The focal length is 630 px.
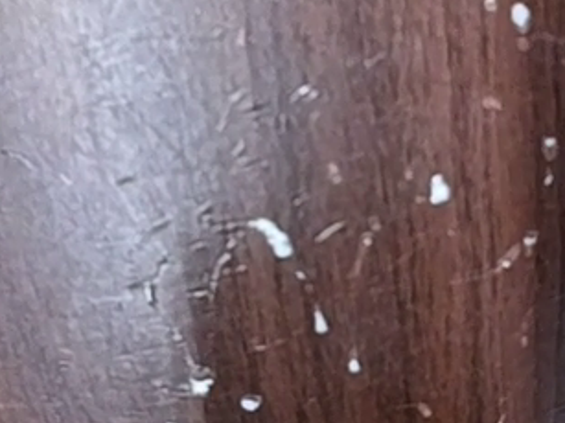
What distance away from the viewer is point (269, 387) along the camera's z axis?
0.085 meters

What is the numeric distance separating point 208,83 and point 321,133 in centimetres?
1.5

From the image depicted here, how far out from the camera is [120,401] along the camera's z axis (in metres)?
0.088

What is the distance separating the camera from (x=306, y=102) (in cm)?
7.3

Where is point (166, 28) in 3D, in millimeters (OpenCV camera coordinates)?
(-14, -22, 72)

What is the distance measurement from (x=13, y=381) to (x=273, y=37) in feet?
0.211

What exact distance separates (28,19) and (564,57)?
6.6 centimetres

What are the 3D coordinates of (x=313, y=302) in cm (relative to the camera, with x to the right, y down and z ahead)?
(0.4, 1.2, 8.0)

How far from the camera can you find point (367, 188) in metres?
0.075

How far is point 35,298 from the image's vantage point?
0.276 ft

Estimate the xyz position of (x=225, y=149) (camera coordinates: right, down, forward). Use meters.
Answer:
(-0.007, -0.007, 0.075)

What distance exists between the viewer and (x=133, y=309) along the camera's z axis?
8.3 centimetres

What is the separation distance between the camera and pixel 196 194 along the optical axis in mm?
77

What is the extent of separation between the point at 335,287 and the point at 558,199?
31 millimetres

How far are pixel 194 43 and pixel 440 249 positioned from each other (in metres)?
0.039

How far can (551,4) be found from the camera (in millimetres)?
66

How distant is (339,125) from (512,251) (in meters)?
0.027

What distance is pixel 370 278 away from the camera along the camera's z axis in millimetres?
78
